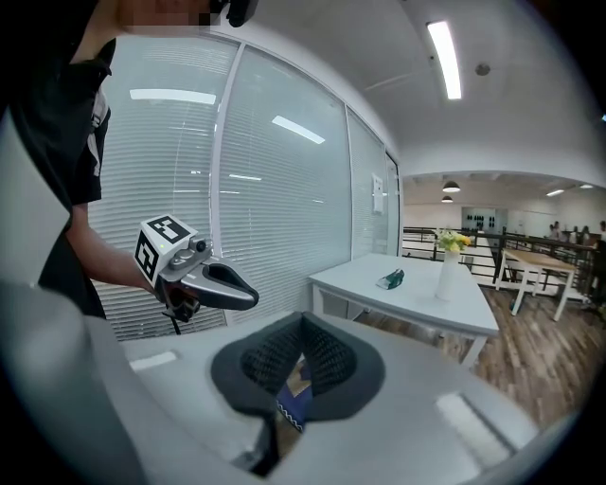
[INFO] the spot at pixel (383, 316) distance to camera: 1.55 m
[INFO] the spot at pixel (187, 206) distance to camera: 0.51 m
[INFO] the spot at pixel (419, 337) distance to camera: 1.07 m
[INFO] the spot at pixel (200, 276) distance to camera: 0.17 m
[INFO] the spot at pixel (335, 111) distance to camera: 1.10 m
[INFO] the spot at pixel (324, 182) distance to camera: 1.04 m
